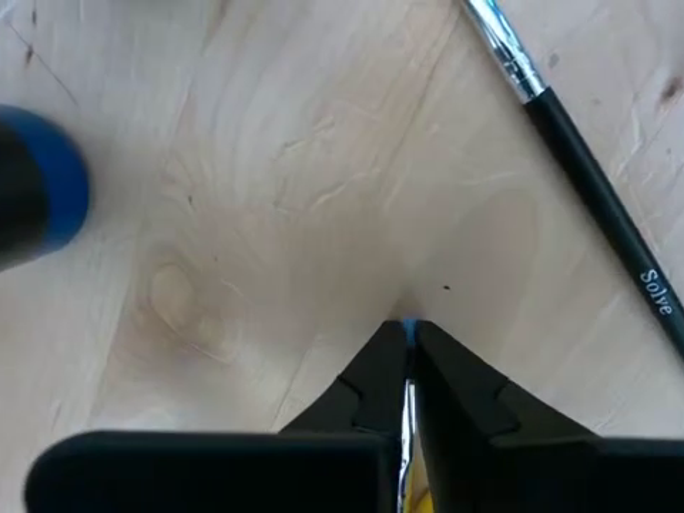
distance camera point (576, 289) 10.0 cm
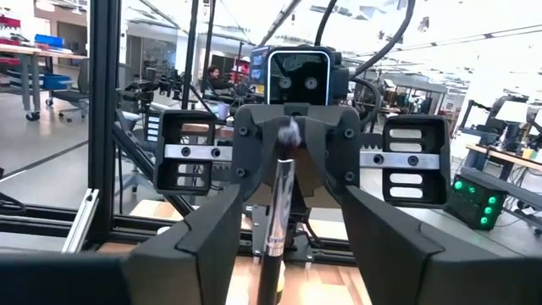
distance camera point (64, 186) 233.7 cm
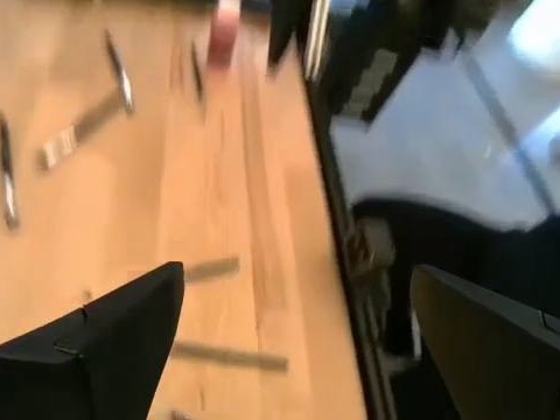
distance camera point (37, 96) 40.9 cm
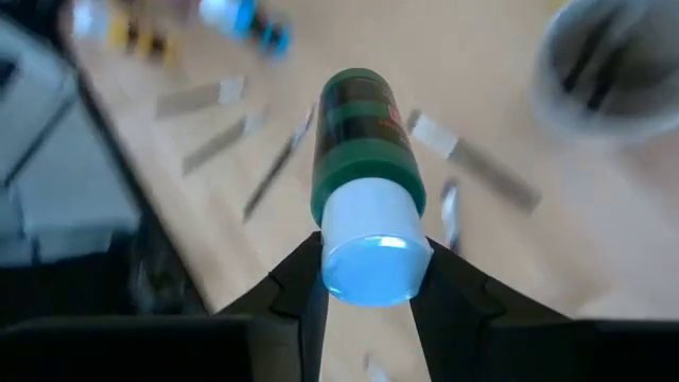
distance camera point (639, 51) 19.8 cm
